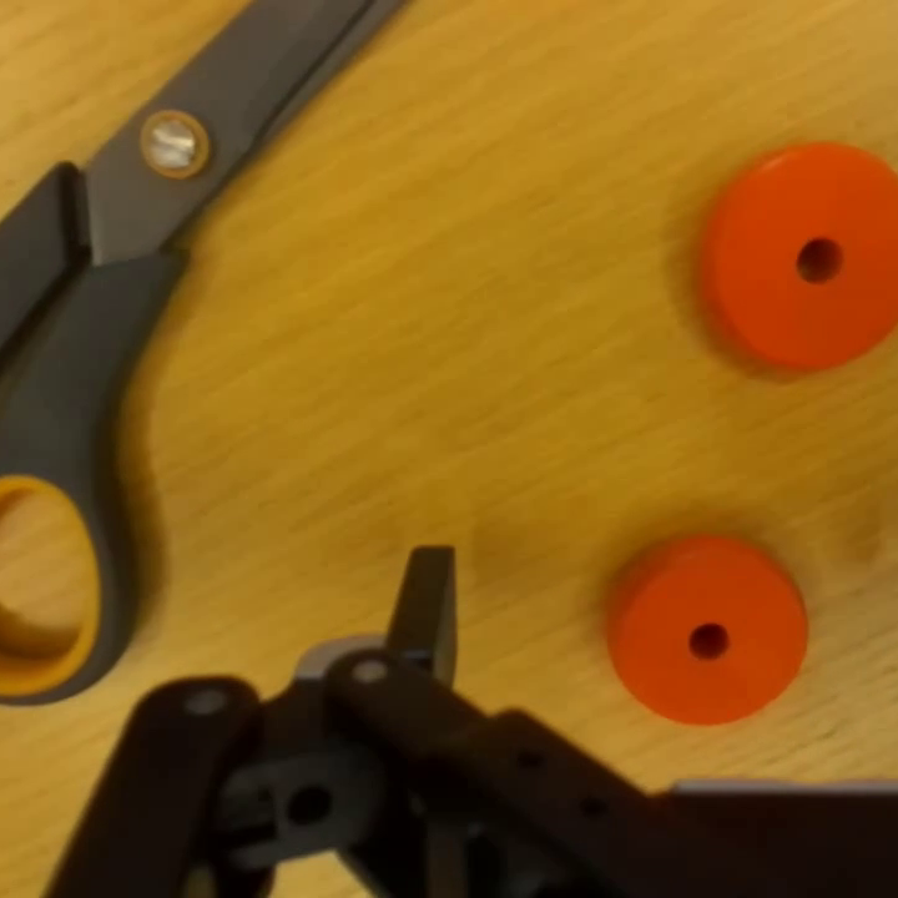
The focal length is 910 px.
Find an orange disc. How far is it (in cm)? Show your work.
Location: (812, 260)
Endpoints: (812, 145), (812, 369)
Size in pixels = 369 - 145 = 224 px
Physical size: about 3.6 cm
Distance from the camera = focal length * physical size / size in pixels = 910 * 3.6 / 224 = 14.6 cm
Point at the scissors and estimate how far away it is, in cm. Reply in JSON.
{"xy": [25, 322], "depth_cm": 14.7}
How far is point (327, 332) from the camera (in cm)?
16.0
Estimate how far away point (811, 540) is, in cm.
17.6
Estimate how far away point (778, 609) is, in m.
0.168
